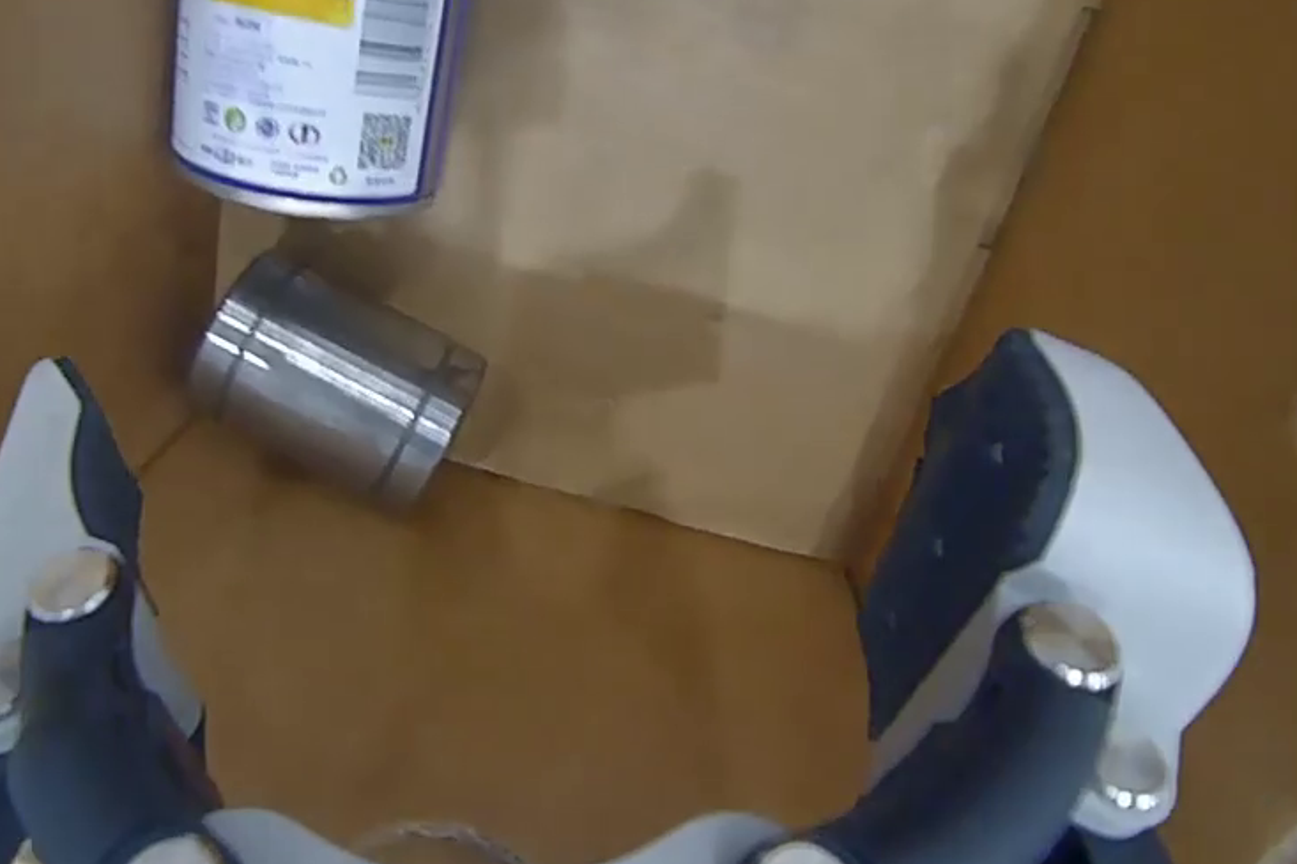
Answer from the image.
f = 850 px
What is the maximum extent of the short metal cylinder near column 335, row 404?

Maybe 3 inches.

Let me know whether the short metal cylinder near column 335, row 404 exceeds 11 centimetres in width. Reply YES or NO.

NO

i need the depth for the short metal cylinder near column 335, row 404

It's 8 inches away.

